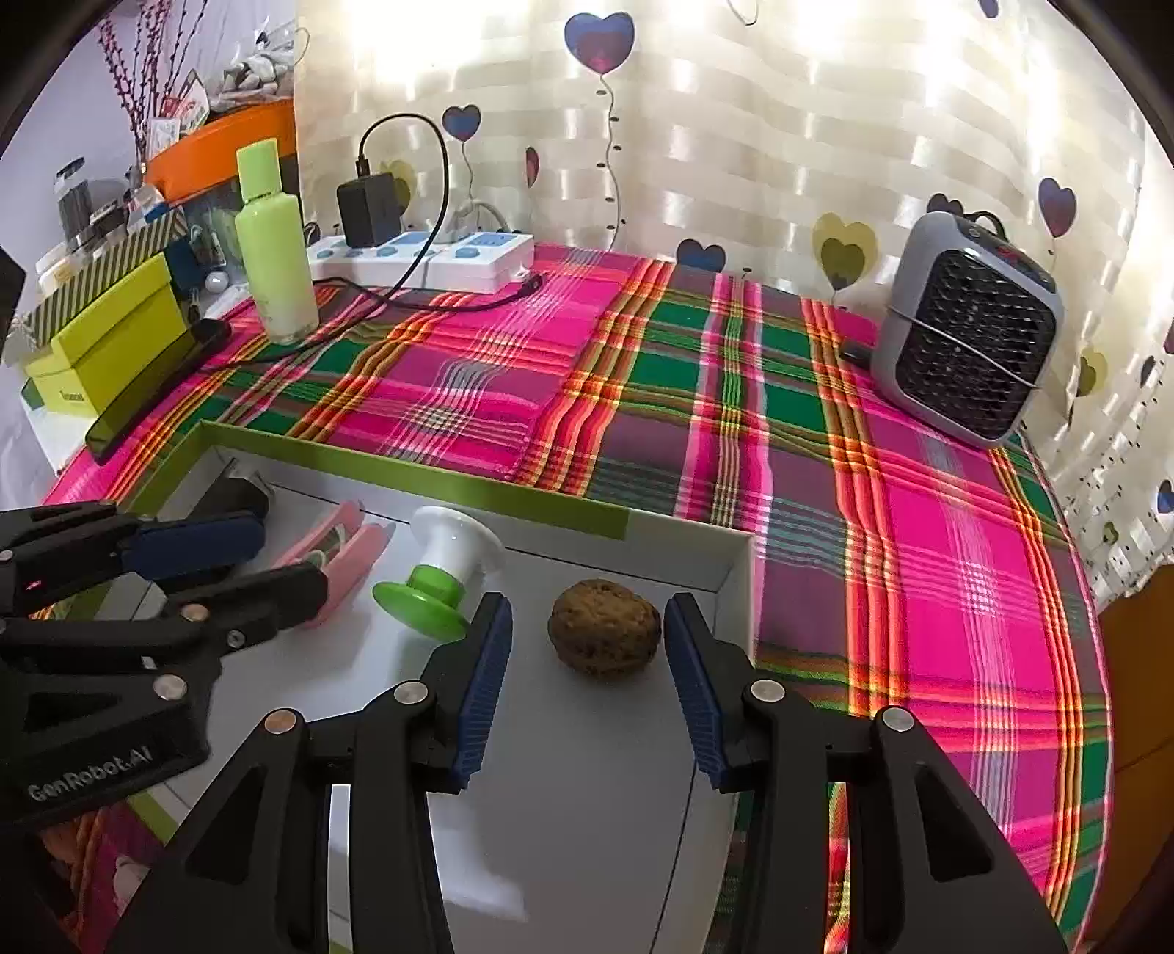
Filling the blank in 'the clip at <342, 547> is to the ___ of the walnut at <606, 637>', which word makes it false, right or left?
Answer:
Right.
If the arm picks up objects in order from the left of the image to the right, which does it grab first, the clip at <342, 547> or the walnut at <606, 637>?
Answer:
The clip.
